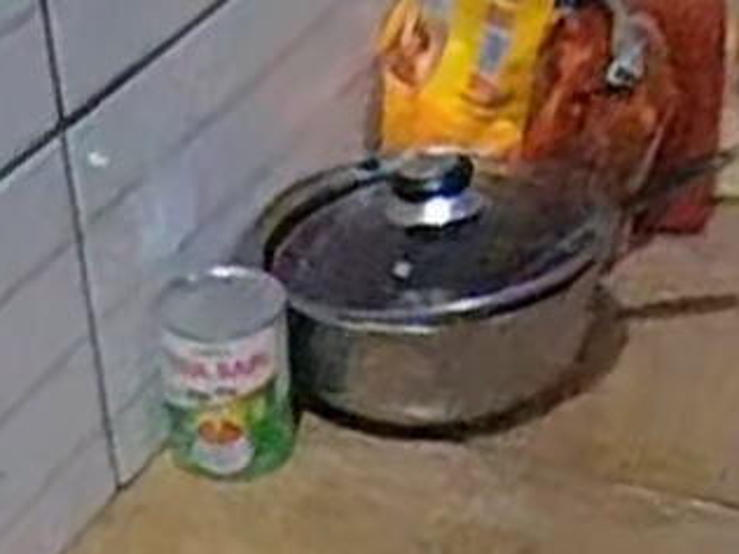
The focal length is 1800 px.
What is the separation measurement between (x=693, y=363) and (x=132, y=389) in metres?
0.349

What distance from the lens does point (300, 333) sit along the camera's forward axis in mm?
1060

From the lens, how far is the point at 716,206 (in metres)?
1.285

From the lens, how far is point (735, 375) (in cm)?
112.6

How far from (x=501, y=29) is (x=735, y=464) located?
13.18 inches

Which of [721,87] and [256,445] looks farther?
[721,87]

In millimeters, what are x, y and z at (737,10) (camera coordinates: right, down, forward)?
(244, -178, 1253)

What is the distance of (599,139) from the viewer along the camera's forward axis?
119.2 cm

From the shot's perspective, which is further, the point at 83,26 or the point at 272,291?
the point at 83,26

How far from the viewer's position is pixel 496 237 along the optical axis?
1096mm

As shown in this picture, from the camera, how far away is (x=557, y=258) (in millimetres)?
1105

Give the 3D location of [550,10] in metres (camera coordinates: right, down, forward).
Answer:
(0.115, -0.172, 1.197)

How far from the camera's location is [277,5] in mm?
1284

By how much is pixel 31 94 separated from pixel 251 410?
22.5 centimetres

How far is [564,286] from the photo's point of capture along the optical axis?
1.048 meters

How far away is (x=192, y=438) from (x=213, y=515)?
0.059 m

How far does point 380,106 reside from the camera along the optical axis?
4.129ft

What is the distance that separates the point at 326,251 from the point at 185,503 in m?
0.190

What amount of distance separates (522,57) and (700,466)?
0.316 m

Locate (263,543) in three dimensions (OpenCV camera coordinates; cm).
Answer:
(-5.8, 14.5, 97.4)
